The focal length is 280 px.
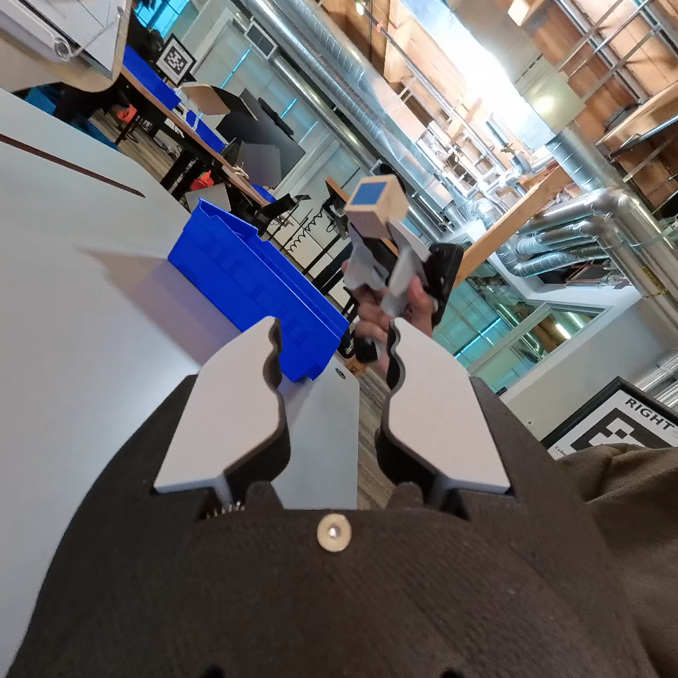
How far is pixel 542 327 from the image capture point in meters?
4.23

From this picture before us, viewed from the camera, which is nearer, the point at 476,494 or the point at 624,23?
the point at 476,494

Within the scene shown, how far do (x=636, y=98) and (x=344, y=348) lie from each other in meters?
3.12

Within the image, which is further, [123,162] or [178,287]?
[123,162]

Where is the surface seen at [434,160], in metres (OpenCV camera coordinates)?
(1.400, -2.611, 4.168)

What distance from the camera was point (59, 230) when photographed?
28.8cm

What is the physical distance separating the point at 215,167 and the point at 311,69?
376.6 centimetres

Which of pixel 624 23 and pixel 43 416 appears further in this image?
pixel 624 23

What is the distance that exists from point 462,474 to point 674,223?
3023 millimetres

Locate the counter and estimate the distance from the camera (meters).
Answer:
(73, 293), 0.242 meters

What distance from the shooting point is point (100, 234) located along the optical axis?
33.7cm

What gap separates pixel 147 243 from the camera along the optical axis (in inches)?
16.23

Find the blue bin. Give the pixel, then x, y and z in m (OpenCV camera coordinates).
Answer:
(253,290), at (-0.123, -0.070, 0.407)

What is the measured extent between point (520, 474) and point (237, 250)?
0.41 m

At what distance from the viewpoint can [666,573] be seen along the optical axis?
0.21 metres

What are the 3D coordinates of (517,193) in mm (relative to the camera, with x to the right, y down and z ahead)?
(2292, -1874, 3660)

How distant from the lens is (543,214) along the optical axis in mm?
2651

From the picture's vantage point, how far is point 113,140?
3.19 m

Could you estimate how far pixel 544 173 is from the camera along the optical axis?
9.629ft
